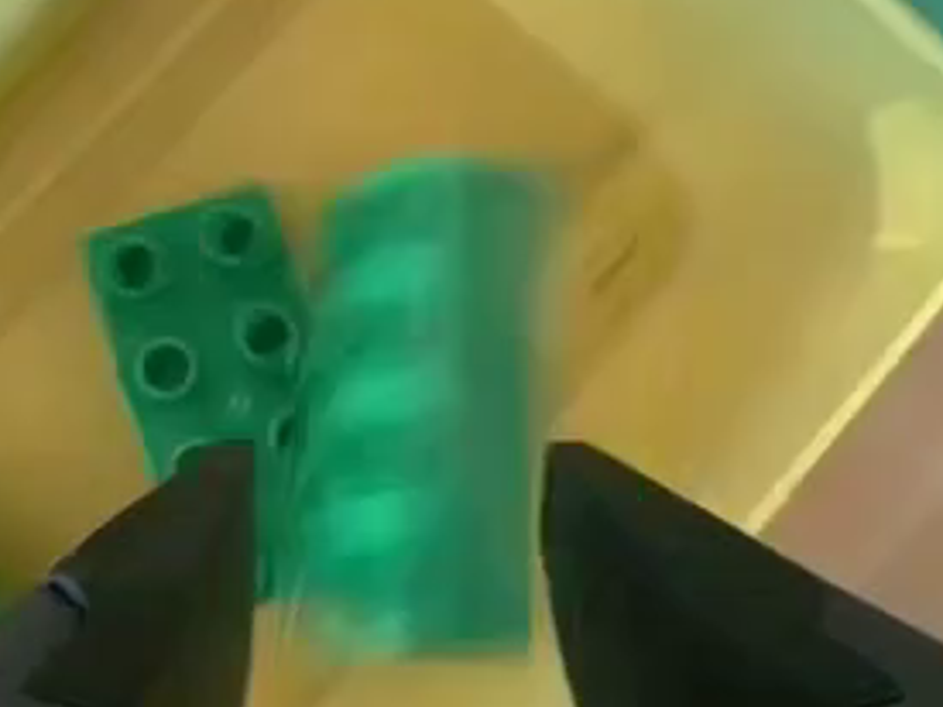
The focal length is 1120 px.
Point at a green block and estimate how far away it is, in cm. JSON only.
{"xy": [190, 272], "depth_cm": 17.3}
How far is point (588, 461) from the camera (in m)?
0.100
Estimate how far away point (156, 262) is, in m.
0.172
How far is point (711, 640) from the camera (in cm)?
7.3
